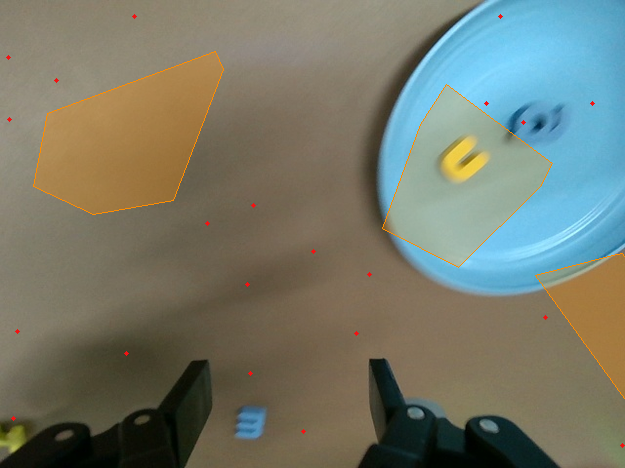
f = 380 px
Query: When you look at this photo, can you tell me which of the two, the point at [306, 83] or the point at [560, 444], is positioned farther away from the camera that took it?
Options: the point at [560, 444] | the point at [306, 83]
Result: the point at [560, 444]
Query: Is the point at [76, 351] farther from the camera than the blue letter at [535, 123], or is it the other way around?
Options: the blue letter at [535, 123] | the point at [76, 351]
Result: the point at [76, 351]
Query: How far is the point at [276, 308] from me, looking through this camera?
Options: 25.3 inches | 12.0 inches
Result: 12.0 inches
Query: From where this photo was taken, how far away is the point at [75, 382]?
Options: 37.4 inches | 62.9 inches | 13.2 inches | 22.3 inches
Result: 13.2 inches
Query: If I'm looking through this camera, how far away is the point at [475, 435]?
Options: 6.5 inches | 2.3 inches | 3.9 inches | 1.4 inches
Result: 3.9 inches
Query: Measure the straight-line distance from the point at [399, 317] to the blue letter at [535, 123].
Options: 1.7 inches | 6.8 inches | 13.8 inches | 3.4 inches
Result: 6.8 inches
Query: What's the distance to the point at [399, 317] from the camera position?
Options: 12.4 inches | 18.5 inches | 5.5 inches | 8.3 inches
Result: 12.4 inches
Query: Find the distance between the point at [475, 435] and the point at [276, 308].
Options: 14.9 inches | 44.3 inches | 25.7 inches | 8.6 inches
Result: 8.6 inches
